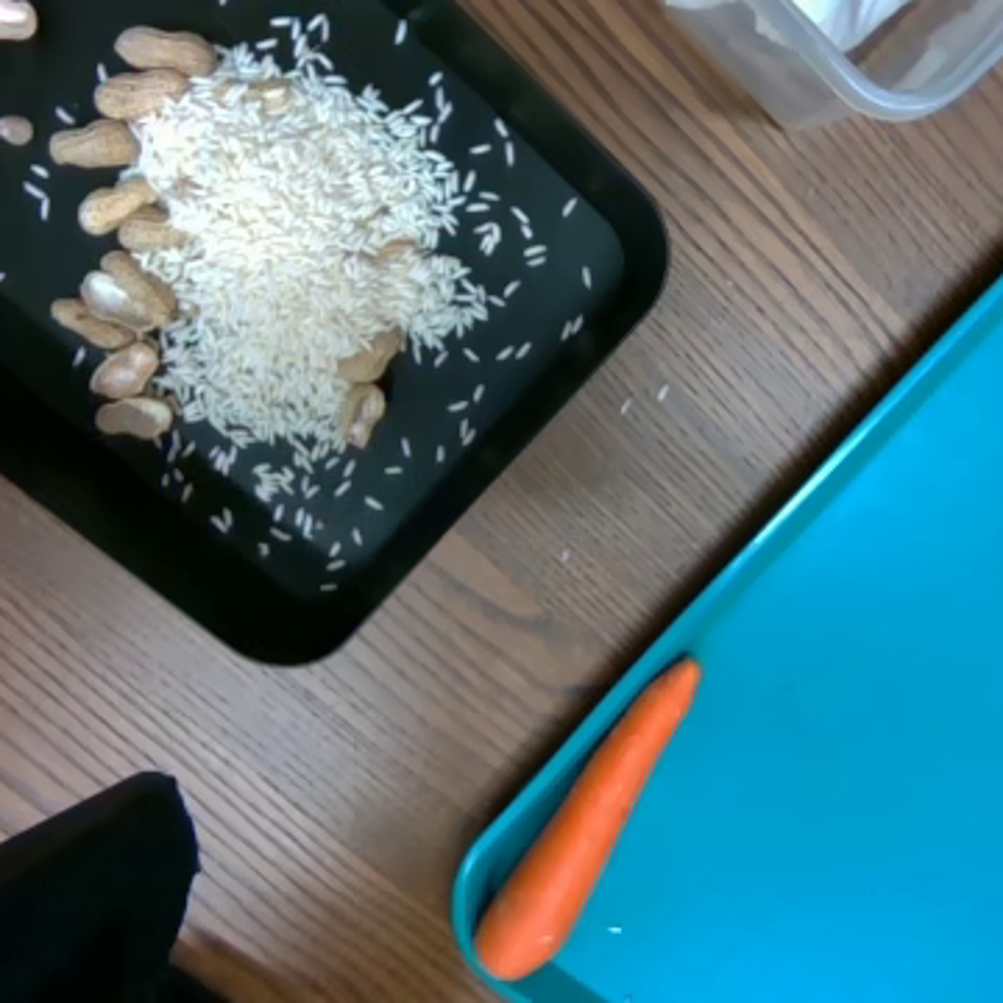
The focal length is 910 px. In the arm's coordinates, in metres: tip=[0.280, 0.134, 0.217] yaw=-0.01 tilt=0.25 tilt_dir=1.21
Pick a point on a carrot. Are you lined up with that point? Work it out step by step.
Carrot: pixel (530, 918)
Where the gripper would land: (562, 460)
Error right in the image ≈ -0.012 m
Error up in the image ≈ -0.161 m
Image right, in the arm's axes = (cos(yaw), sin(yaw)) = (cos(-0.01), sin(-0.01)) = (1.000, -0.010)
Image up, in the arm's axes = (-sin(yaw), cos(yaw)) = (0.010, 1.000)
Move = error right × image right + error up × image up = -0.012 × (1.000, -0.010) + (-0.161) × (0.010, 1.000) = (-0.014, -0.161) m
Target = tip + move = (0.280, 0.134) + (-0.014, -0.161) = (0.266, -0.027) m
Length of the move = √((-0.014)² + (-0.161)²) = 0.162 m
Lined up (within 0.02 m)? 0.162 ≥ 0.02, so no
